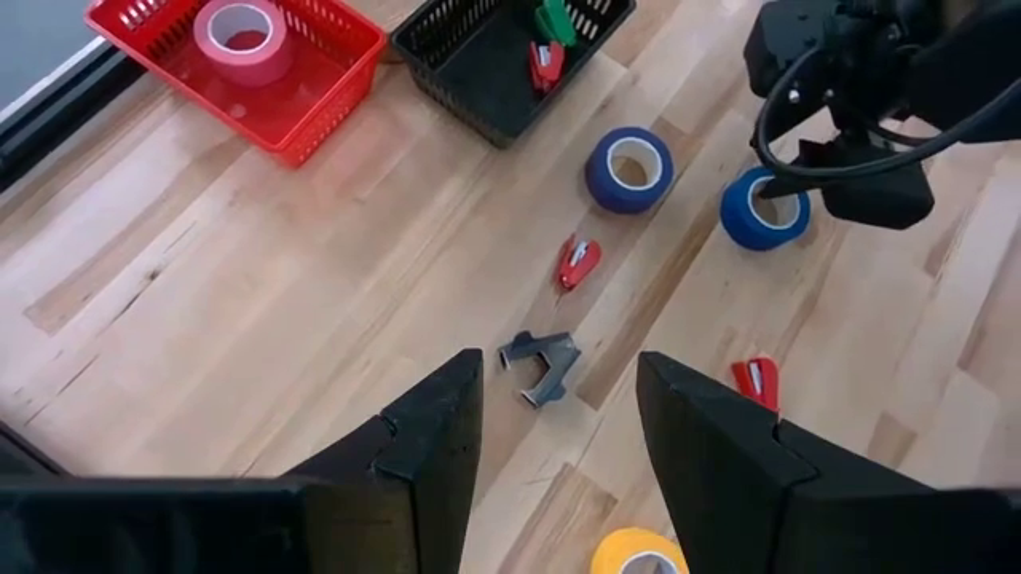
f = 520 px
Suppose the blue tape roll seen at (632, 142) and the pink tape roll seen at (243, 40) swapped spots. In the image, which side of the pink tape roll seen at (243, 40) would the blue tape roll seen at (632, 142) then be on: left or right?
Answer: left
After turning the image a quarter turn counterclockwise, would the blue tape roll seen at (632, 142) sit above or below the pink tape roll seen at (243, 40)?
Answer: above
